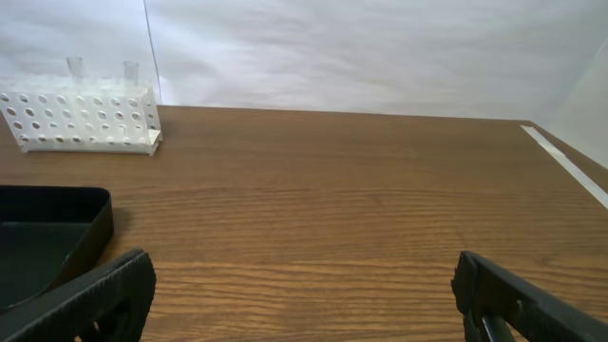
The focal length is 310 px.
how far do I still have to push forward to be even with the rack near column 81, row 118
Around 11.6 in
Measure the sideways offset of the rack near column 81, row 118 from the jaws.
12.4 in to the left
